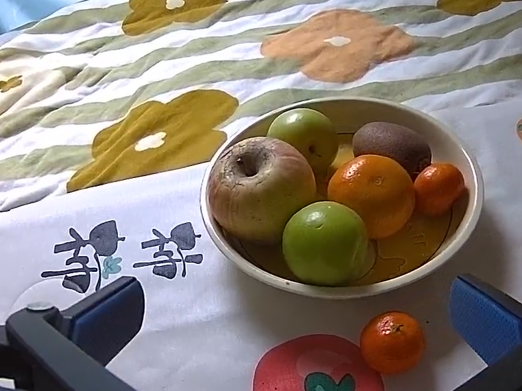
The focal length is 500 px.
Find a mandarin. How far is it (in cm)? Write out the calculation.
Location: (438, 188)
Edge pixels: (437, 162), (442, 215)
Size in pixels = √((442 - 437)² + (215 - 162)²) = 53 px
True size ≈ 3.7 cm
Distance = focal length · true size / size in pixels = 500 · 3.7 / 53 = 34.9 cm
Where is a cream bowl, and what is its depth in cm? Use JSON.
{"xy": [464, 214], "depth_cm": 32.8}
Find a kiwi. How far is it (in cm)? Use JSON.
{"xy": [391, 144], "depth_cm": 36.3}
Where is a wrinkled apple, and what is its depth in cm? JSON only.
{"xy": [261, 188], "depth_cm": 30.6}
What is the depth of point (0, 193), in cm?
72.1
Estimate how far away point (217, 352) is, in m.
0.292
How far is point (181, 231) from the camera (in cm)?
37.2
